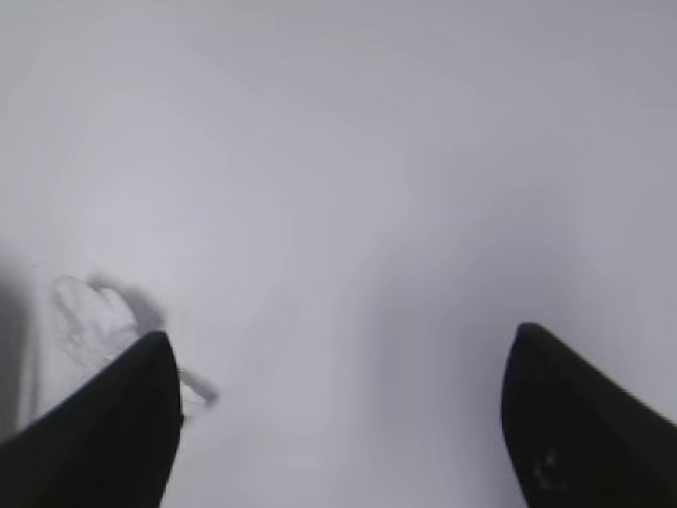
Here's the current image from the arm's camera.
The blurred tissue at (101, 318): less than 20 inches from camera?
yes
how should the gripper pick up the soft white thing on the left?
pinch it gently and lift slowly, since it looks light and could tear.
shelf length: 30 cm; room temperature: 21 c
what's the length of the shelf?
30 cm
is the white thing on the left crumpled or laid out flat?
it looks crumpled.
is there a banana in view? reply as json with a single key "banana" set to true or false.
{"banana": false}
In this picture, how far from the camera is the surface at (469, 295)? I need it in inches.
14.2 inches
